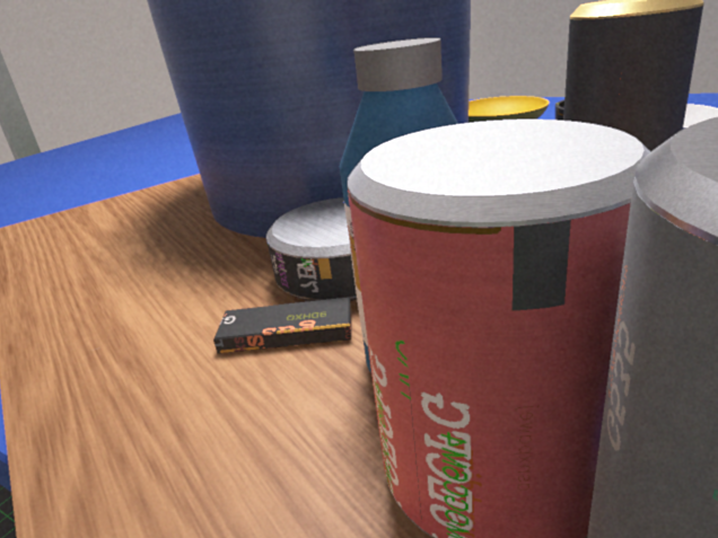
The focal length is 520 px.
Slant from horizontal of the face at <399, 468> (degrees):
90°
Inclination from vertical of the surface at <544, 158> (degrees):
90°
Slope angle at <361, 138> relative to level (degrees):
64°
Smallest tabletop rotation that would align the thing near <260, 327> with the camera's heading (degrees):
87°
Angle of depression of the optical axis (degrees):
27°
